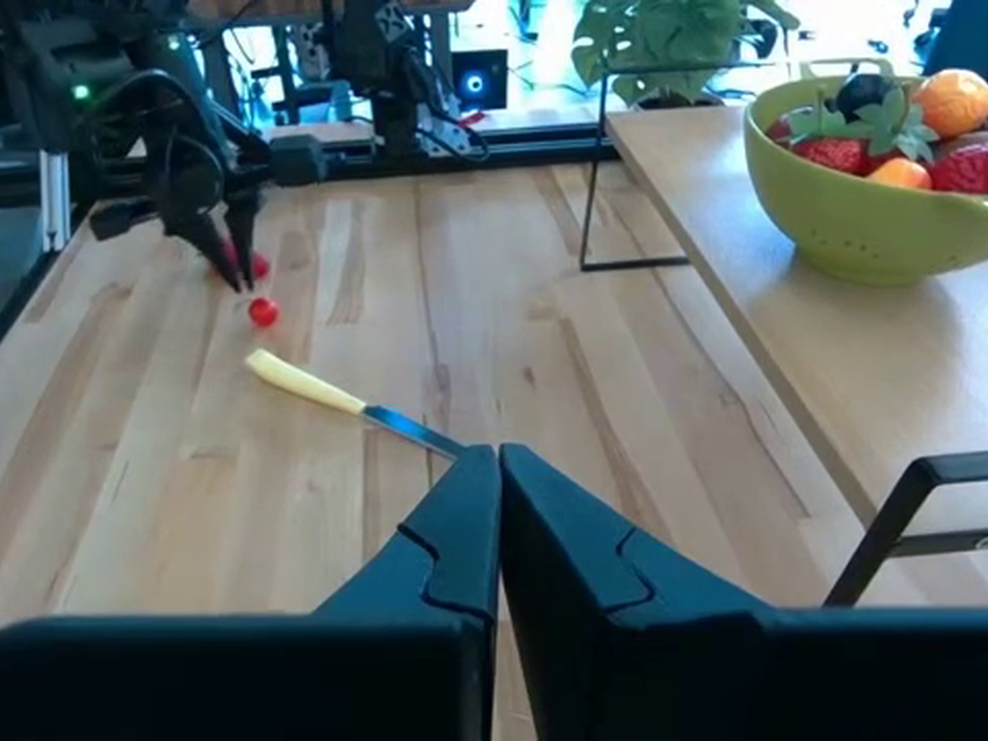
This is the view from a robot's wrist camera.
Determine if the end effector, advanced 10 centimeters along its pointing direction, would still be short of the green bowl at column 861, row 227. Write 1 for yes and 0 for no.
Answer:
1
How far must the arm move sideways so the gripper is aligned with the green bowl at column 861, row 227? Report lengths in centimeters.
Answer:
17.2 to the right
